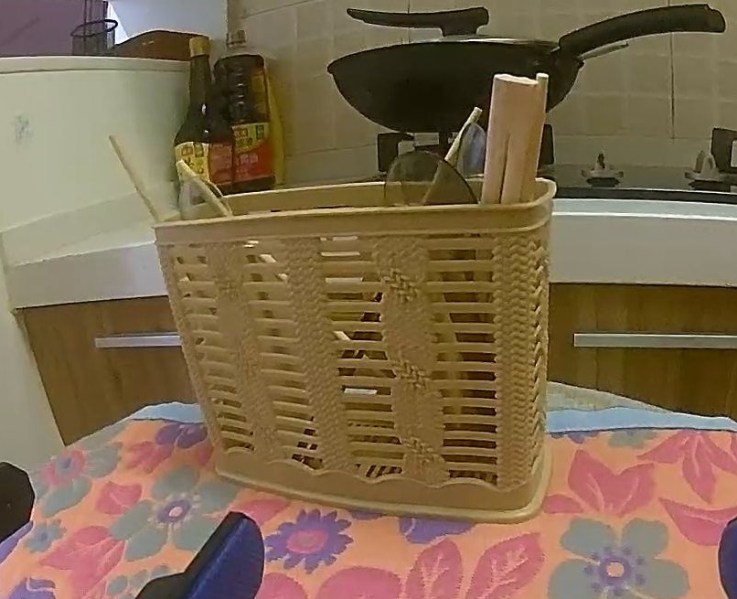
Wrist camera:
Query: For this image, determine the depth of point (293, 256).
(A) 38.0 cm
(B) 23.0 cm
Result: (B)
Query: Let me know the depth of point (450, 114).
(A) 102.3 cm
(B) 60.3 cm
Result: (B)
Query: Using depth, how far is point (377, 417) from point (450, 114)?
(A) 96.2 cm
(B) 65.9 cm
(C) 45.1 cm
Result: (C)
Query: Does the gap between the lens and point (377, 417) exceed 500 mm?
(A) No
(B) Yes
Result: (A)
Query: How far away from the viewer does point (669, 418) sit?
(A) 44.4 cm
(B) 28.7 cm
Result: (B)
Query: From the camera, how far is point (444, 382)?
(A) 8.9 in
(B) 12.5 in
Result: (A)
